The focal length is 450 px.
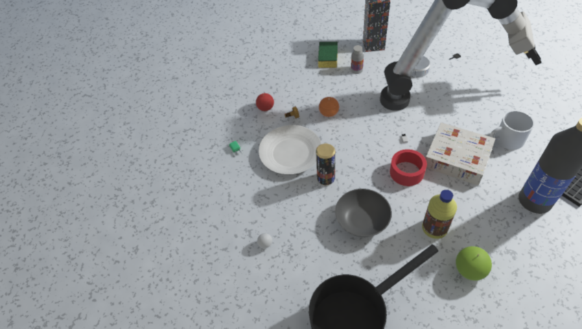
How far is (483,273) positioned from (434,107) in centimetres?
59.9

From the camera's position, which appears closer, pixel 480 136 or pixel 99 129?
pixel 480 136

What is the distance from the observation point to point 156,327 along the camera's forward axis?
109.2cm

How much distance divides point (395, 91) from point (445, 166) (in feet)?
0.943

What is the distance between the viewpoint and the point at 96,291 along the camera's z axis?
1.159 meters

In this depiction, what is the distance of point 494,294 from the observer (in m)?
1.081

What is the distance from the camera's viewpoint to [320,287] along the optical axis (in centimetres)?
103.3

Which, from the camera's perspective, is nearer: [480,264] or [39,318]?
[480,264]

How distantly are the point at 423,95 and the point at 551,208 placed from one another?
524mm

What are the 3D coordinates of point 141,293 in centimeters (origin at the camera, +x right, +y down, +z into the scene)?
(-38.1, 32.7, 114.8)

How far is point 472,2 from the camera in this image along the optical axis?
120.3 centimetres

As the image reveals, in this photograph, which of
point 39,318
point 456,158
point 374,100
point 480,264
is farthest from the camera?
point 374,100

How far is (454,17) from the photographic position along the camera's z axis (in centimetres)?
174.3

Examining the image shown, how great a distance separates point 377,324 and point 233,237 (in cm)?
43.3

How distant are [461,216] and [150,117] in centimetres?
103.1

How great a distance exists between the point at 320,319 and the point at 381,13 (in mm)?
1021

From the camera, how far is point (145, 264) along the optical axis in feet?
3.922

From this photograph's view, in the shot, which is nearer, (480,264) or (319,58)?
(480,264)

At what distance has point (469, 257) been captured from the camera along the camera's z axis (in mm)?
1067

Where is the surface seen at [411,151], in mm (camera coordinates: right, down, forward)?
(347, -39, 1302)

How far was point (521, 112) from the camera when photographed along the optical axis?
1.324 meters

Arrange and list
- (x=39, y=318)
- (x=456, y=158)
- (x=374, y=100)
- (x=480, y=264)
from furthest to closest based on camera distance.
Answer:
(x=374, y=100)
(x=456, y=158)
(x=39, y=318)
(x=480, y=264)

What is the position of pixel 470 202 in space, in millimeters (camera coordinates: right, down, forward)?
(493, 105, 1240)
